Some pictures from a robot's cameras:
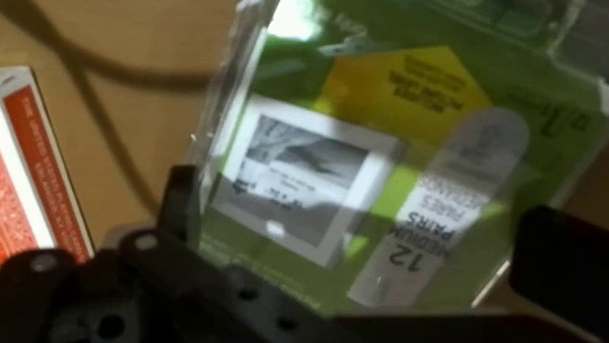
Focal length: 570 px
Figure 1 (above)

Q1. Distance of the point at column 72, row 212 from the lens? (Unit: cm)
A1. 20.1 cm.

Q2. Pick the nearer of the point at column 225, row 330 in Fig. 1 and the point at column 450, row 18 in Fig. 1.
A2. The point at column 225, row 330 in Fig. 1.

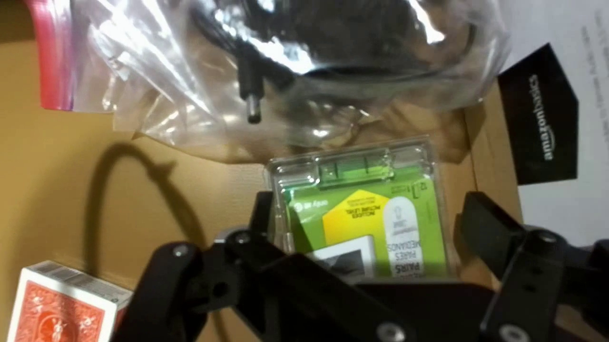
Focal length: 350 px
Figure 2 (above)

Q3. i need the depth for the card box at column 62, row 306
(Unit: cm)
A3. 20.7 cm.

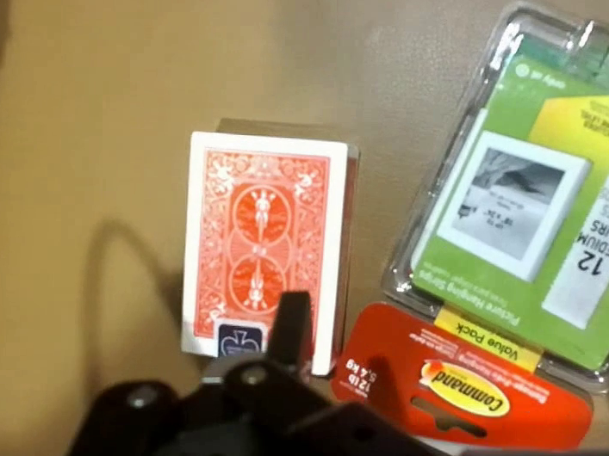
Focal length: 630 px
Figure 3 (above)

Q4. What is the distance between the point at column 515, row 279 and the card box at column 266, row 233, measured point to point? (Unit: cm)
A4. 9.9 cm.

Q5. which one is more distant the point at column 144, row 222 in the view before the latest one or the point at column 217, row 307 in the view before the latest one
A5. The point at column 144, row 222 in the view before the latest one.

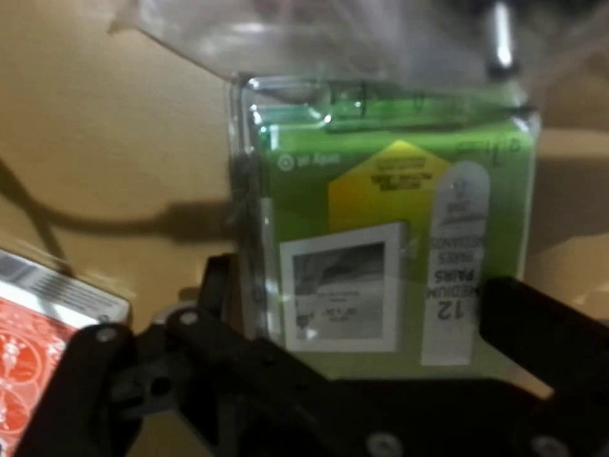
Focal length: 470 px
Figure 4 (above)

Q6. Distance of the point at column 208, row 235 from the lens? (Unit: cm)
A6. 17.3 cm.

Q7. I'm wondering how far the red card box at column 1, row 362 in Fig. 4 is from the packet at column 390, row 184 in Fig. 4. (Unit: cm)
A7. 15.8 cm.

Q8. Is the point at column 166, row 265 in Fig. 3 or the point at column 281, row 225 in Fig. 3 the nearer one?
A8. The point at column 281, row 225 in Fig. 3.

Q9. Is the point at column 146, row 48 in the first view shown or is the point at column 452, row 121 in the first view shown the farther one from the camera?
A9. The point at column 146, row 48 in the first view shown.

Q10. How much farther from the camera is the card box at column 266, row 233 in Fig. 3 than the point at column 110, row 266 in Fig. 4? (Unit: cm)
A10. 7.8 cm.

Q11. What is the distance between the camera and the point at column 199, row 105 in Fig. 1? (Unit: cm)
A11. 17.4 cm.

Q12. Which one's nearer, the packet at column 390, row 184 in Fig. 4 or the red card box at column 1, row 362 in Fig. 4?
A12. The packet.

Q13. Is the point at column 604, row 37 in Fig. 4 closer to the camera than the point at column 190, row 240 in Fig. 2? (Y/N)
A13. Y.

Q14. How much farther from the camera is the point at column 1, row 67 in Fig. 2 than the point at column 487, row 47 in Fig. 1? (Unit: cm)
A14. 11.7 cm.

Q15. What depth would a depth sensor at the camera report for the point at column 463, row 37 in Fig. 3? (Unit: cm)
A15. 25.3 cm.

